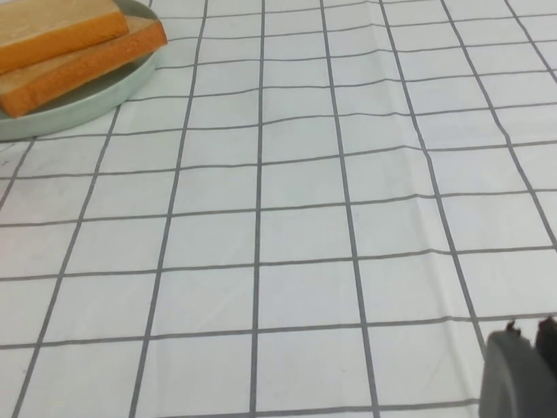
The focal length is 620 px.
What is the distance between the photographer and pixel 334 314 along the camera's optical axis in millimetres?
272

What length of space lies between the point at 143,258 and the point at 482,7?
33.1cm

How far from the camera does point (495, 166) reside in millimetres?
336

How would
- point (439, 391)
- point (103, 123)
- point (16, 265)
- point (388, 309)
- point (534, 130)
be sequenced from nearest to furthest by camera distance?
point (439, 391) → point (388, 309) → point (16, 265) → point (534, 130) → point (103, 123)

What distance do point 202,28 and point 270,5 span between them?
0.204 ft

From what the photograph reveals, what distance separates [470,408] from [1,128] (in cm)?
31.3

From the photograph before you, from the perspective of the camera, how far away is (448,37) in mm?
448

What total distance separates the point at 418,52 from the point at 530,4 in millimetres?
110

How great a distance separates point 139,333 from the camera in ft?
0.901

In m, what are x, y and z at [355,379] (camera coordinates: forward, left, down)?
(0.247, -0.031, 0.068)

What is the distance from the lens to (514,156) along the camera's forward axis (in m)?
0.342

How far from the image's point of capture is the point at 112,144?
388 mm

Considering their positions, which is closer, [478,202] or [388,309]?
[388,309]

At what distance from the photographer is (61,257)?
0.316m

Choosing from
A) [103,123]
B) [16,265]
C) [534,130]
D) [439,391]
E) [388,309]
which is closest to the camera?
[439,391]

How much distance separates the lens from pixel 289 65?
0.440 m

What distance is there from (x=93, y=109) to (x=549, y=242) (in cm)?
28.2

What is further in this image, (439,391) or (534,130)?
(534,130)

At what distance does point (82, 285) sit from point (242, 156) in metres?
0.120

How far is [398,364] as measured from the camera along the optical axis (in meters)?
0.250

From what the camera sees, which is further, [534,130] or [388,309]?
[534,130]

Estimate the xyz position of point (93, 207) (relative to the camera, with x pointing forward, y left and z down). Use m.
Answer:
(0.343, 0.102, 0.000)

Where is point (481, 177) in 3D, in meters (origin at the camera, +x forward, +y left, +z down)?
(0.331, -0.109, -0.017)
